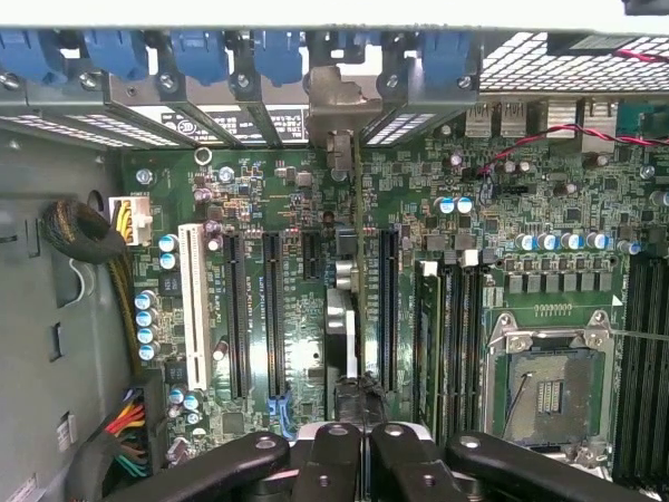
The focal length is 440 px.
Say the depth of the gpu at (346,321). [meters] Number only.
0.171
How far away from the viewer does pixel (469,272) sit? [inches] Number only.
9.0
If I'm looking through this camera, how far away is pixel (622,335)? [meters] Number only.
0.249
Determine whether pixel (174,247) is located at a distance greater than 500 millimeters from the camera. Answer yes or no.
No
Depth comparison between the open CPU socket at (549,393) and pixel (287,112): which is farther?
open CPU socket at (549,393)
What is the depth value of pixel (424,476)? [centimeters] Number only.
8.6
